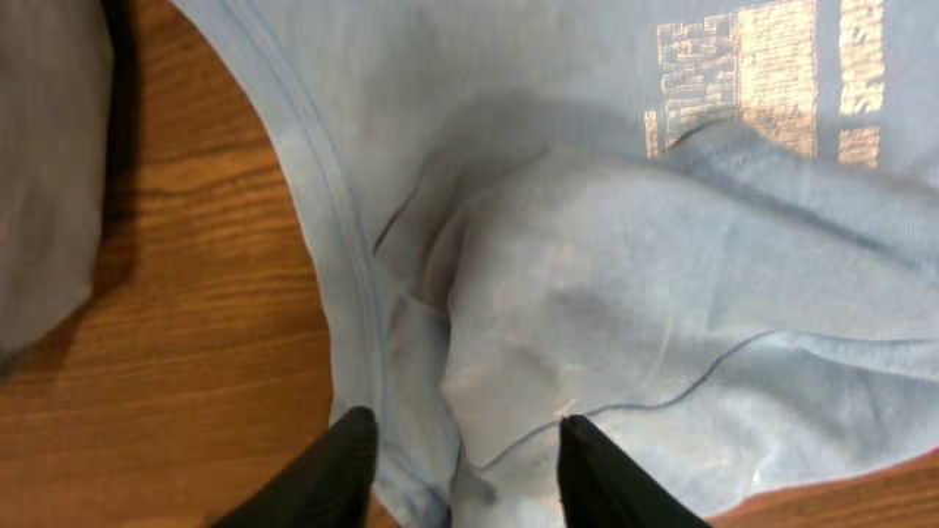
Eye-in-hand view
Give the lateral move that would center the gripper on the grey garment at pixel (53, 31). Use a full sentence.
The TCP must translate sideways to align with the grey garment at pixel (53, 31), by 12.1 cm left.
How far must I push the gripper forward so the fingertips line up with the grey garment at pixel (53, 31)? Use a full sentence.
The fingertips would come level with the grey garment at pixel (53, 31) after a forward move of 8.2 cm.
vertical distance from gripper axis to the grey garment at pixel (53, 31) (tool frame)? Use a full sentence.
To bring the jaws onto the grey garment at pixel (53, 31) vertically in the wrist view, the gripper should travel 7.3 cm up.
